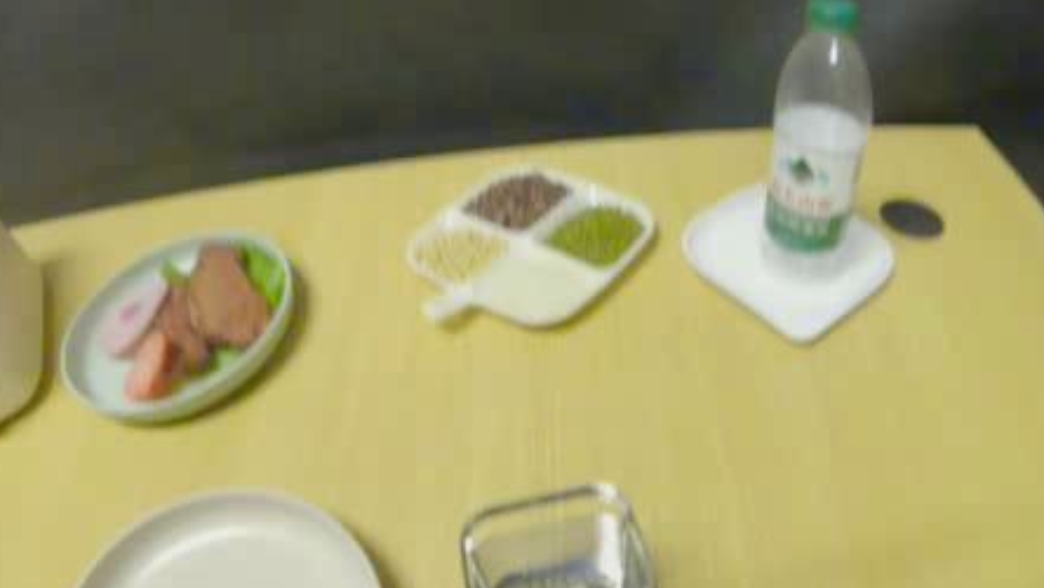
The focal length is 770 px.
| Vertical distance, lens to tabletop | 15.0 inches |
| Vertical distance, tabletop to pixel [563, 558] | 1.4 inches |
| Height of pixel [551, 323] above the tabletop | 0.0 inches |
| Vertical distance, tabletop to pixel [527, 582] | 1.3 inches |
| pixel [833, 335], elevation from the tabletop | 0.0 inches |
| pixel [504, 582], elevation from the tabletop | 1.7 inches |
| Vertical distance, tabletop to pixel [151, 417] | 0.7 inches |
